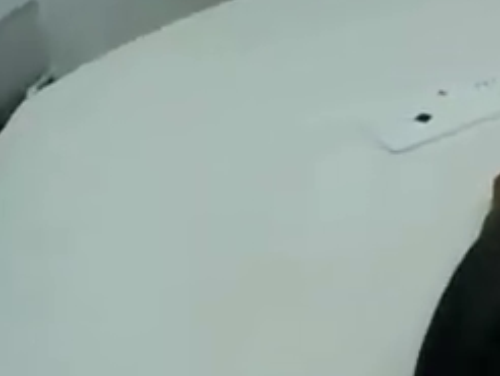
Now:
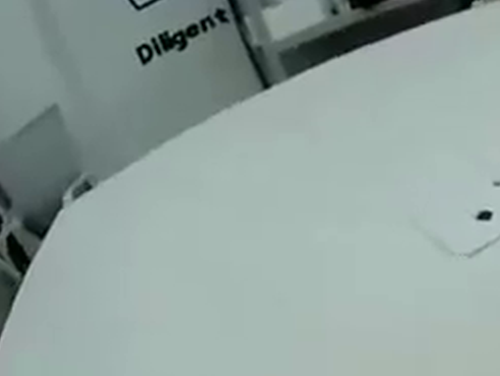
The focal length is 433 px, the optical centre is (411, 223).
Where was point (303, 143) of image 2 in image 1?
[268, 44]
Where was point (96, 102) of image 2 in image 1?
[74, 0]
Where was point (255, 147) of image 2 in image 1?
[221, 45]
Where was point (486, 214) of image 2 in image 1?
[425, 117]
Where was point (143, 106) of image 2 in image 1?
[120, 7]
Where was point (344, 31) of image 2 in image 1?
out of view
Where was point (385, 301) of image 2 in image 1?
[315, 185]
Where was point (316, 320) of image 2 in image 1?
[247, 196]
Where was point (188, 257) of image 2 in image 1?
[139, 138]
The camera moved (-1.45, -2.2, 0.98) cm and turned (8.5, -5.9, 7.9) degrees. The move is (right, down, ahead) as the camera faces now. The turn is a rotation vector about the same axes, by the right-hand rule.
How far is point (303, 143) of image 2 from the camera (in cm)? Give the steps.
Same point in image 1: (268, 44)
Lens distortion: too large to triangulate
Estimated depth: about 45.0 cm
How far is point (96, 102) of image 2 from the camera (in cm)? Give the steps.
Same point in image 1: (74, 0)
Lens distortion: too large to triangulate
Estimated depth: about 172.3 cm
